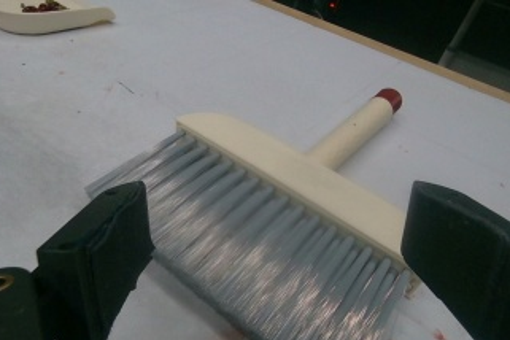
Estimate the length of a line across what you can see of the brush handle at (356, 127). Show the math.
Real span ≈ 1.9 cm
Edges: (348, 119), (367, 139)
Span in the image = √((367 - 348)² + (139 - 119)²) = 28 px
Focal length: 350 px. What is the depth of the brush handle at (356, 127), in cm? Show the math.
Distance = focal length × real span / span in the image = 350 × 1.9 / 28 = 23.8 cm
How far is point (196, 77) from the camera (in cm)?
30.0
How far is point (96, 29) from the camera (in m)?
0.34
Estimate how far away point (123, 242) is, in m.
0.08
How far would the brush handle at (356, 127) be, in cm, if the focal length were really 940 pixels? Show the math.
Distance = focal length × real span / span in the image = 940 × 1.9 / 28 = 63.8 cm
